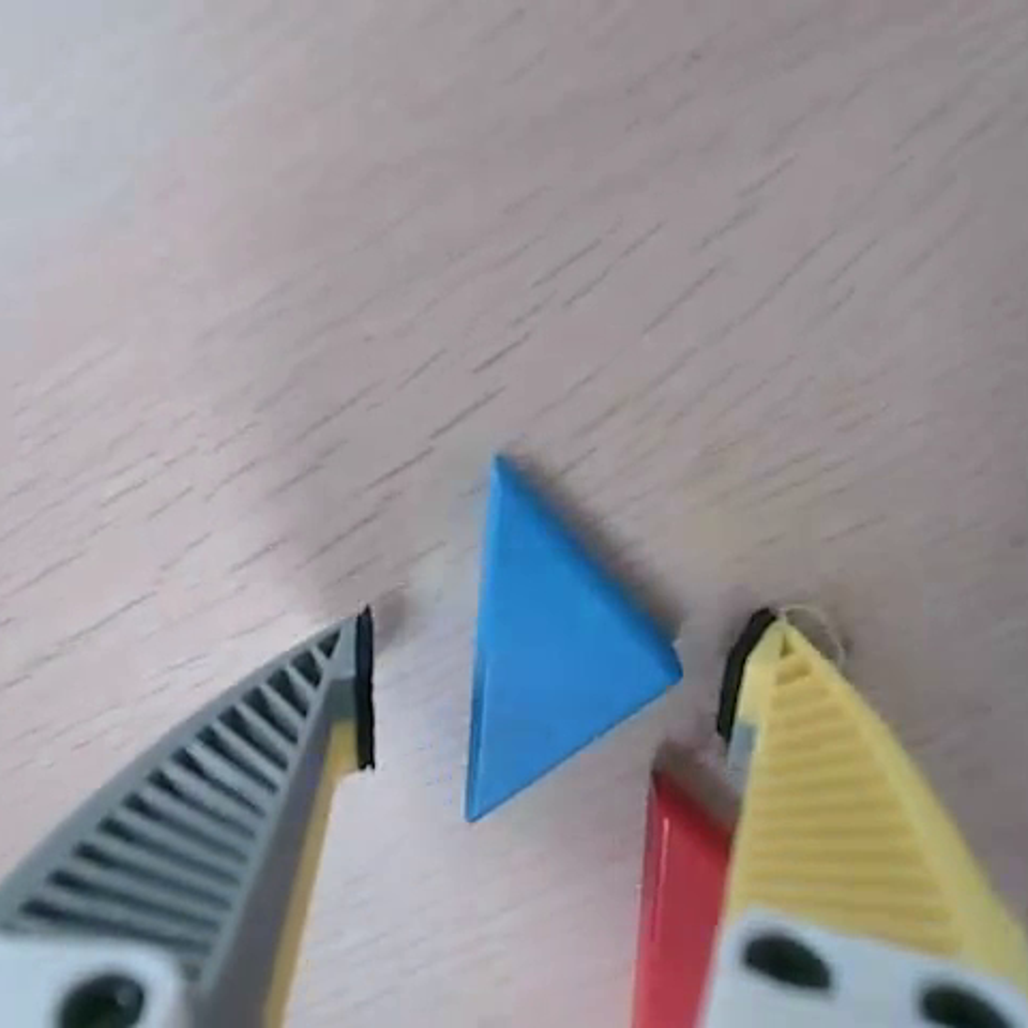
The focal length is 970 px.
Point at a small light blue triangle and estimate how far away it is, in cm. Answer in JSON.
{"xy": [540, 611], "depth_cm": 11.1}
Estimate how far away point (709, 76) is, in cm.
9.1
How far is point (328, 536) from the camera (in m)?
0.11
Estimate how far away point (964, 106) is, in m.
0.09
